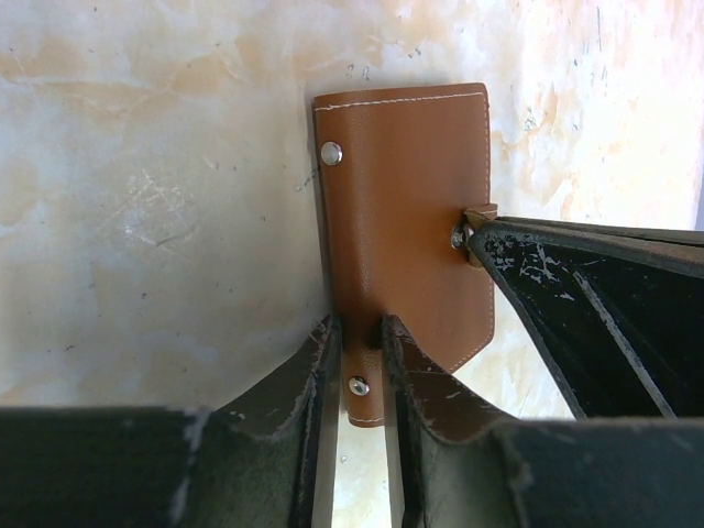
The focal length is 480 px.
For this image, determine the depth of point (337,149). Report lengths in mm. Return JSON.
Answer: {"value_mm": 135}
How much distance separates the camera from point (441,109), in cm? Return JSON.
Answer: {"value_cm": 16.0}
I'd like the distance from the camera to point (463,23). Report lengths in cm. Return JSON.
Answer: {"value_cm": 18.3}
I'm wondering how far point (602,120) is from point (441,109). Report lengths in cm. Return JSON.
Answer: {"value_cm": 19.1}
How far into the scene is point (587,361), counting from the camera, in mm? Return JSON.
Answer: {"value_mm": 141}
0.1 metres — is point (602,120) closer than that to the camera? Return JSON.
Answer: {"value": false}
